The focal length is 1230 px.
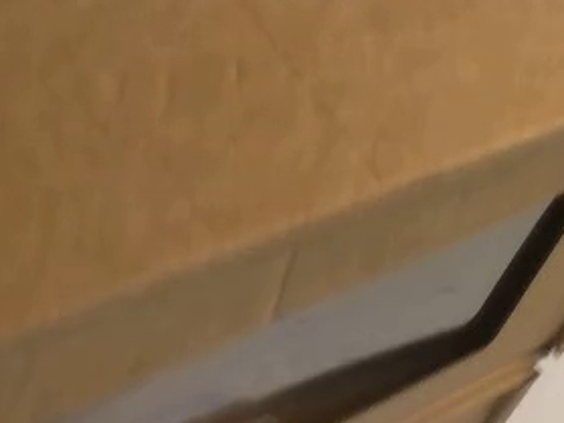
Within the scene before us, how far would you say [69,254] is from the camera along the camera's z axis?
20.7 cm

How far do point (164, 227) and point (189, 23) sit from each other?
0.186 feet

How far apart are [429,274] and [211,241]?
10.4cm

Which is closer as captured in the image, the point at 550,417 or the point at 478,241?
the point at 478,241

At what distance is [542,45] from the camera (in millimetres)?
285

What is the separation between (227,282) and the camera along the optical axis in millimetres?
226

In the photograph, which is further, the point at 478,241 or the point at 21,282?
the point at 478,241

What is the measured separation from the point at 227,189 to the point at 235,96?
25 millimetres

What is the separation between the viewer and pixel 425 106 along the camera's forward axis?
258mm

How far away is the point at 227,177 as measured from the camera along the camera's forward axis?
0.228 metres

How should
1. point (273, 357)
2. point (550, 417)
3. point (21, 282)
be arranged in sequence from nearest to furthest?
point (21, 282) < point (273, 357) < point (550, 417)

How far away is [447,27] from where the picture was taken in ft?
0.914

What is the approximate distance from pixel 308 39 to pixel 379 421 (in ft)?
0.447

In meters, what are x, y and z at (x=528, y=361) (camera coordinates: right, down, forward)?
(0.079, 0.048, 0.401)

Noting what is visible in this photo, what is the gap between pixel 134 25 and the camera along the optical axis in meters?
0.250

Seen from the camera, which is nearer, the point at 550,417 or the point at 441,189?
the point at 441,189

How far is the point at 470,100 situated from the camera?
0.264 m

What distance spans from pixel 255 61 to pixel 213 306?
5.4 cm

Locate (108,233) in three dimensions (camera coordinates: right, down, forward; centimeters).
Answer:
(-3.0, 0.4, 21.2)

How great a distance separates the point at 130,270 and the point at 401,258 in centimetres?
7.9

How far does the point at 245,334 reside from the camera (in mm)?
248

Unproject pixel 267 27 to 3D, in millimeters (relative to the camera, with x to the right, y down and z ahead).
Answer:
(-3, -39, 261)

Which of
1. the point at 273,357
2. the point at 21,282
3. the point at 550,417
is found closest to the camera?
the point at 21,282
